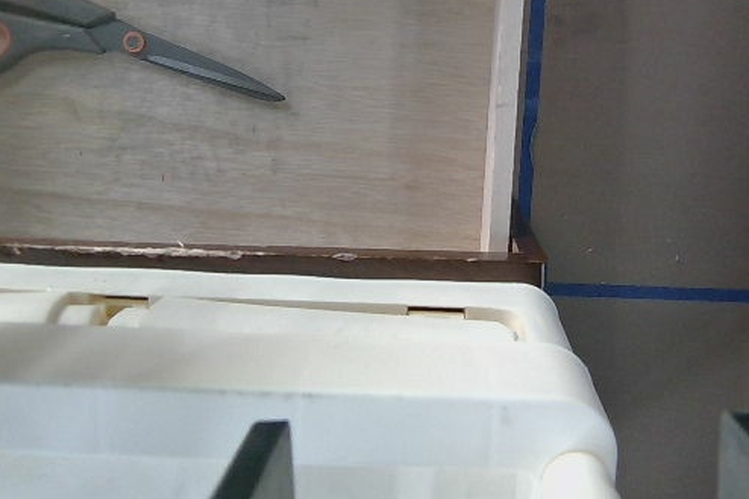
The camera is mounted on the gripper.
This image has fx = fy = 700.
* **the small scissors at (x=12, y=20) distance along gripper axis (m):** 0.202
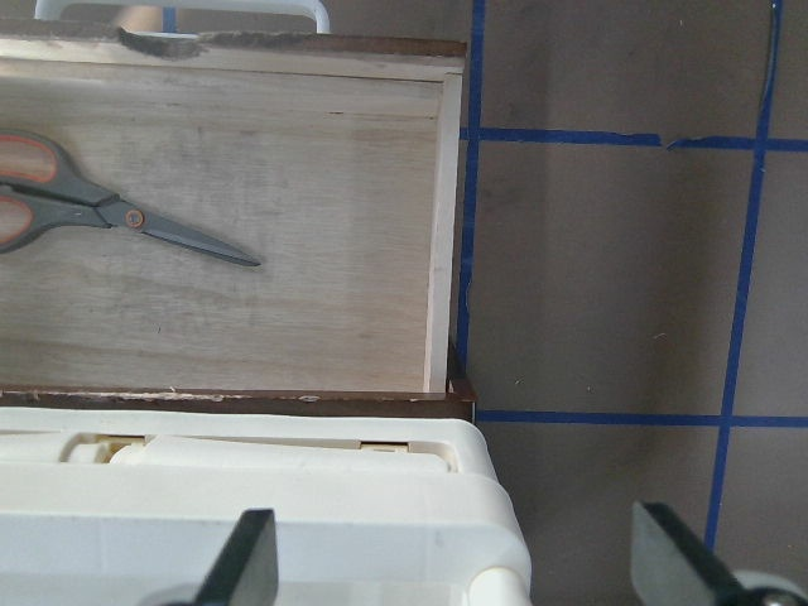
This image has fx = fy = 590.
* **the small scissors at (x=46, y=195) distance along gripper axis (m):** 0.202
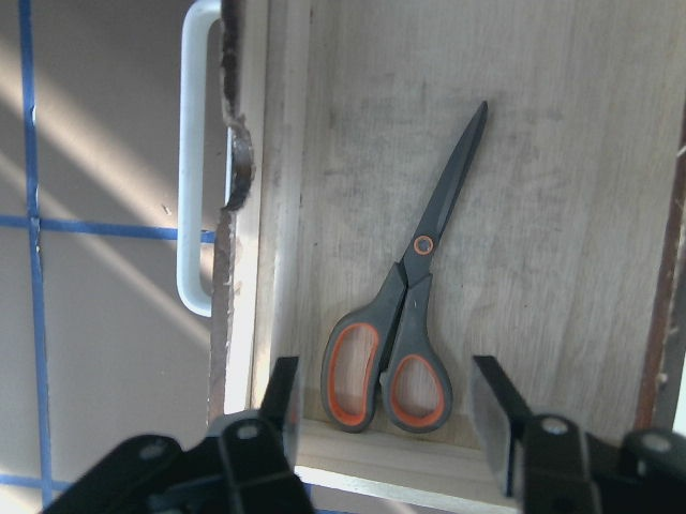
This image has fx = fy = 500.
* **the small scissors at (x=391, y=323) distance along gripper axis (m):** 0.118
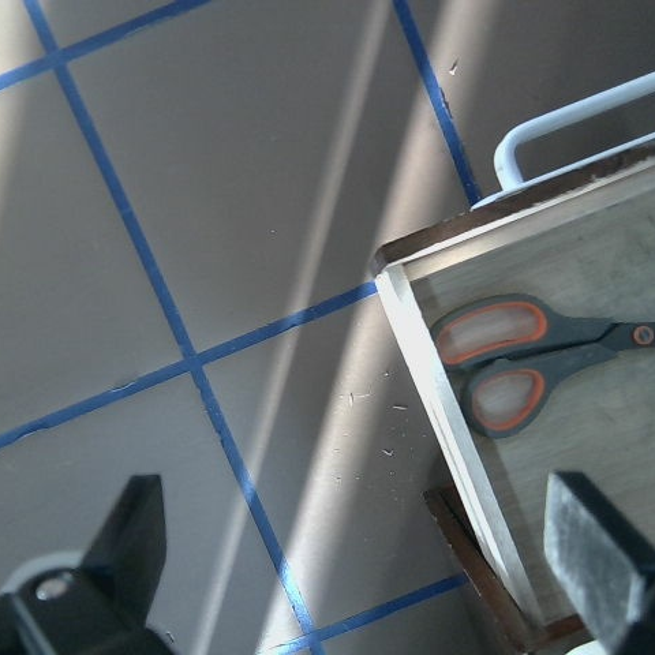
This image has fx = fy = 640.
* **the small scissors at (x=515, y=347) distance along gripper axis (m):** 0.197
